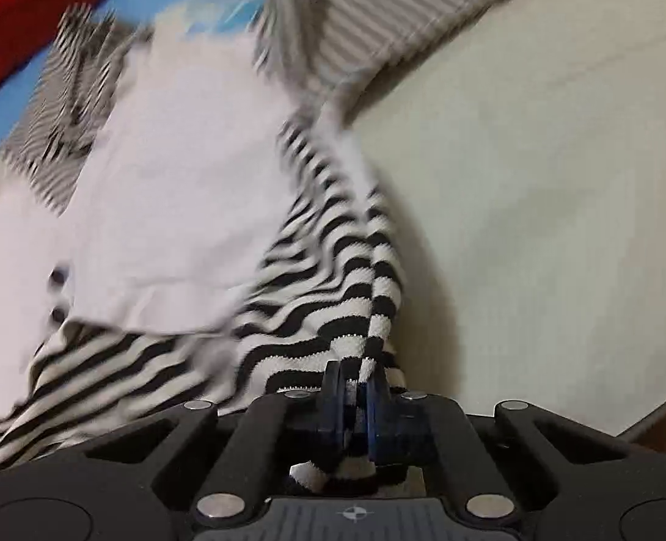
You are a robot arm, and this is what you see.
Which has the larger distance to the camera, pixel (256, 438) or pixel (569, 195)?

Pixel (569, 195).

Which has the larger distance to the camera, pixel (172, 69) or pixel (84, 65)?

Pixel (84, 65).

Which has the larger distance to the camera, pixel (283, 93) or pixel (592, 90)?

Pixel (283, 93).

Estimate the camera's range to pixel (476, 521). (in centimeters)

5 cm.

what is distance between pixel (283, 93) and pixel (256, 438)
(in centimeters)

32 cm.

